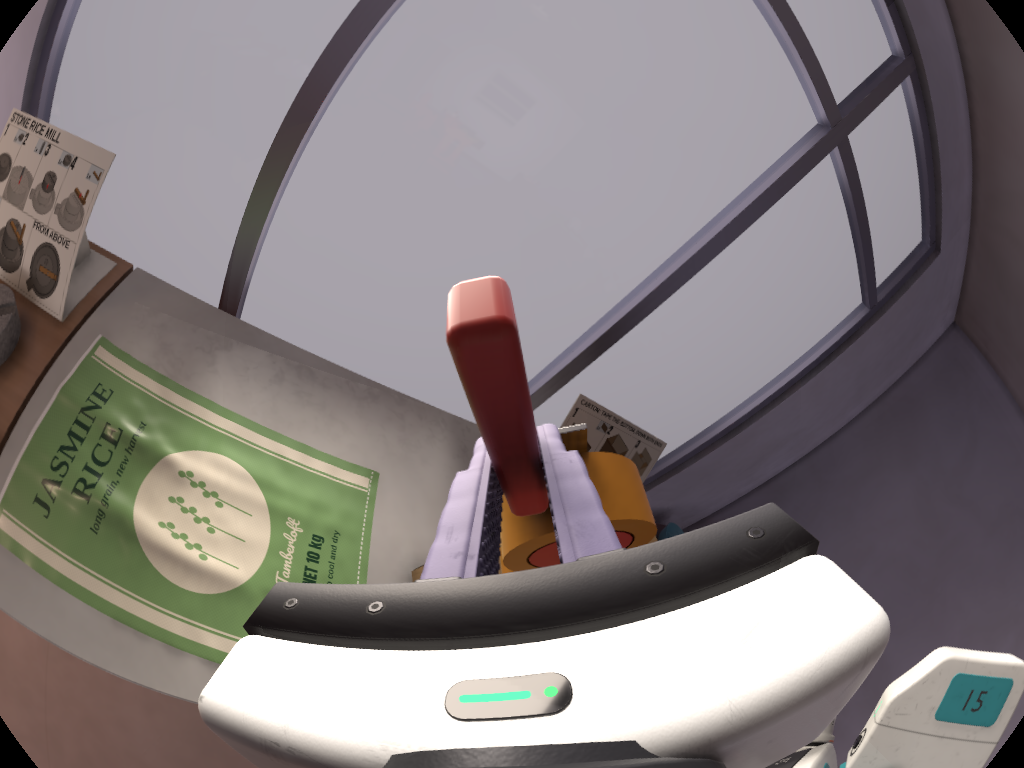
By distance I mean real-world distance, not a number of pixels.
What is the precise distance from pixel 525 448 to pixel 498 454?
11 mm

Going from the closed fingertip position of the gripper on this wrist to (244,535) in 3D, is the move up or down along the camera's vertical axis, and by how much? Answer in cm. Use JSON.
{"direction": "down", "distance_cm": 18.4}

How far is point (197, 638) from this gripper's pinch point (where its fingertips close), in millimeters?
505

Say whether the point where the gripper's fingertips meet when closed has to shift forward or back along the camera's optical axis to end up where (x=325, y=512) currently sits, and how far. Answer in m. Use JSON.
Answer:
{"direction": "forward", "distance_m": 0.320}

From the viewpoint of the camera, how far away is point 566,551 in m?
0.091

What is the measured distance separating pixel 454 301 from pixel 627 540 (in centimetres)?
19.9

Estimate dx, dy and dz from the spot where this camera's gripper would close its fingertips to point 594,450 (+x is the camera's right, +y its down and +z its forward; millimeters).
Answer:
(203, 130, 694)

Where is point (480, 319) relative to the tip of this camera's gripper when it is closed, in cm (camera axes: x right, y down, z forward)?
(-1.3, -5.6, -10.0)

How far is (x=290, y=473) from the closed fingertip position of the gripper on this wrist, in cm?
50.1

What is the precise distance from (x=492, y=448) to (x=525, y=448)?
0.52 inches

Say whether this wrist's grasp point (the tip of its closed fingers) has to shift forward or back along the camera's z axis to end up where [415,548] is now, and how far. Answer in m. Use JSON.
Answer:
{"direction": "forward", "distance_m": 0.397}

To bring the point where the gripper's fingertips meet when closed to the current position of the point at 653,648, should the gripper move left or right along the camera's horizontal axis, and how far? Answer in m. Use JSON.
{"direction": "right", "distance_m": 0.017}

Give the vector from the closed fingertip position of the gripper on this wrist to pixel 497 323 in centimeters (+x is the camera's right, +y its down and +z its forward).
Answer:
(-0.8, -5.4, -10.2)

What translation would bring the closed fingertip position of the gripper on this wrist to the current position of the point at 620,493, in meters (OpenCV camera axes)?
(0.061, 0.029, 0.004)

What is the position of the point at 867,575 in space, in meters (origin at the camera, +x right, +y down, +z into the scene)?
(1.765, 0.951, 1.026)

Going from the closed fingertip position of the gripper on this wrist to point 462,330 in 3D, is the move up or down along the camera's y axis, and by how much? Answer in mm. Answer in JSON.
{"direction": "up", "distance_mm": 52}

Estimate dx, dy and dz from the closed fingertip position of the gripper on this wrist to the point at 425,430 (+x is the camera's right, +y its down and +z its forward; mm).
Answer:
(-198, 67, 597)

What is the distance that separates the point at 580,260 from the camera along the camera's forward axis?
1.088 meters

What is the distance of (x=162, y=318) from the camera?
0.464 metres

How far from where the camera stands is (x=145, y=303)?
0.443 m
